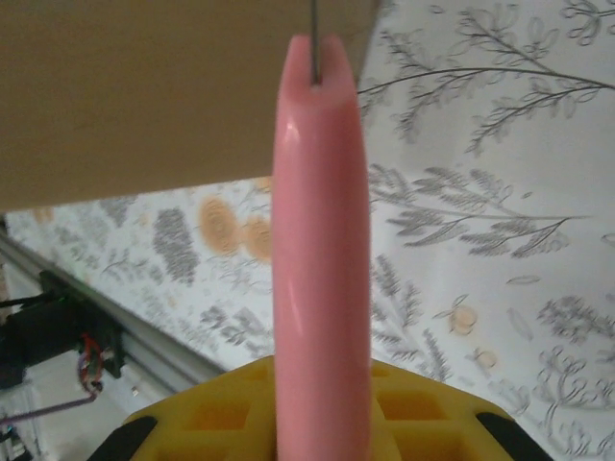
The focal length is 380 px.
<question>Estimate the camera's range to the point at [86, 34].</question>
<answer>79 millimetres.</answer>
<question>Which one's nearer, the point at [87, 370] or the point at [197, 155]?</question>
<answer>The point at [197, 155].</answer>
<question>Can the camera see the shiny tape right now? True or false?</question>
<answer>False.</answer>
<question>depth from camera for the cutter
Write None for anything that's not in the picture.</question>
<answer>47 millimetres.</answer>
